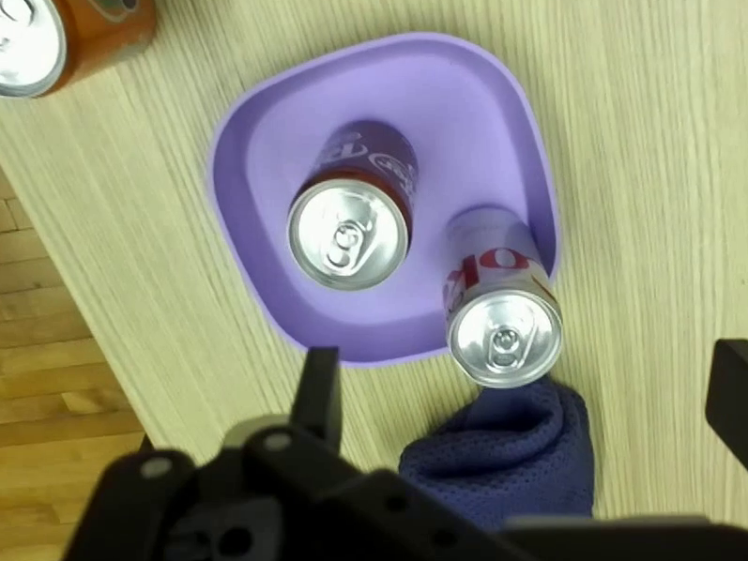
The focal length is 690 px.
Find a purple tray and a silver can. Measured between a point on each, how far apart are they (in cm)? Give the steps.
Purple tray: pixel (421, 82), depth ≈ 37.2 cm
Silver can: pixel (500, 302), depth ≈ 31.6 cm
Difference across the image ≈ 12.4 cm
Depth difference = 37.2 - 31.6 = 5.6 cm
Straight-line distance = sqrt(difference across the image^2 + depth difference^2) = sqrt(12.4^2 + 5.6^2) = 13.6 cm
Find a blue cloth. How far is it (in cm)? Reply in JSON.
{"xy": [505, 462], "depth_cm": 44.0}
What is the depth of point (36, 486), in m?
1.55
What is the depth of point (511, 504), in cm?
43.3
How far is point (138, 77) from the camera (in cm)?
38.4
